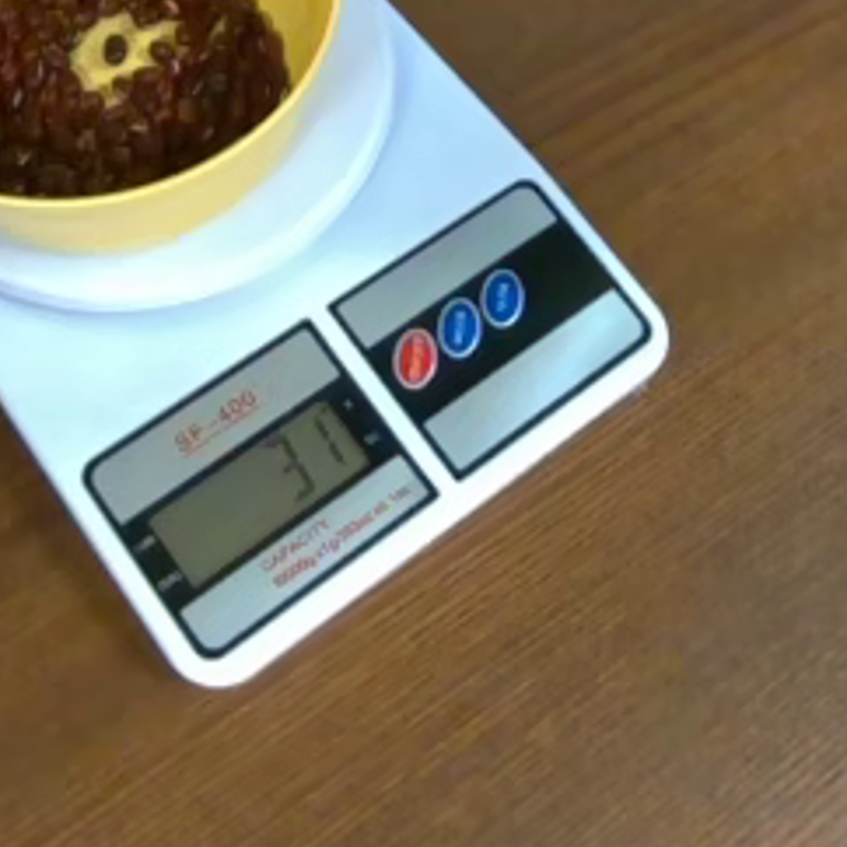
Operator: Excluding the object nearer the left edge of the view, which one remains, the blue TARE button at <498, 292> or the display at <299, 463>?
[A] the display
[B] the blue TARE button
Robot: B
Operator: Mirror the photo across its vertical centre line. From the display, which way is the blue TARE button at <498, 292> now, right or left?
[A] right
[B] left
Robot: B
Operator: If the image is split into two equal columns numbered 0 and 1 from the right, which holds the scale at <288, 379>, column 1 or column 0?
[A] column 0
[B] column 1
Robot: B
